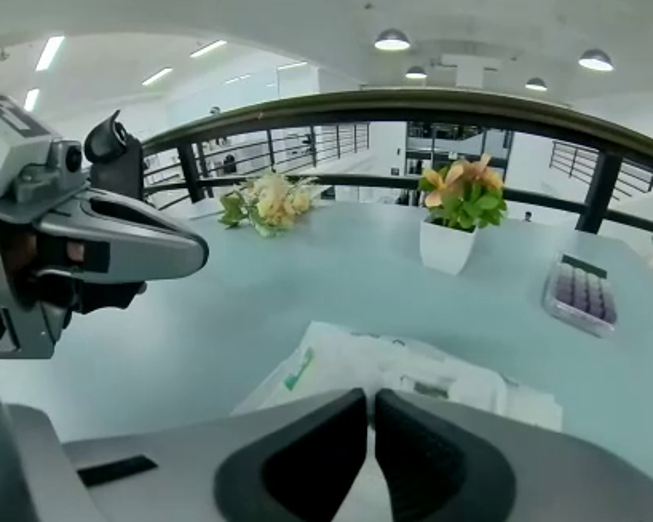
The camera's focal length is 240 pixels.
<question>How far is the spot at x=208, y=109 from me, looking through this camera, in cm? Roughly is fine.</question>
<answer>499 cm</answer>
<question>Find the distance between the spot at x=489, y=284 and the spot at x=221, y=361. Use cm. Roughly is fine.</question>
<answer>31 cm</answer>
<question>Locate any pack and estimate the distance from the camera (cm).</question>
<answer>x=422, y=375, 12 cm</answer>
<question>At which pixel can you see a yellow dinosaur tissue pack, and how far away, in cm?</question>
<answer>not visible</answer>
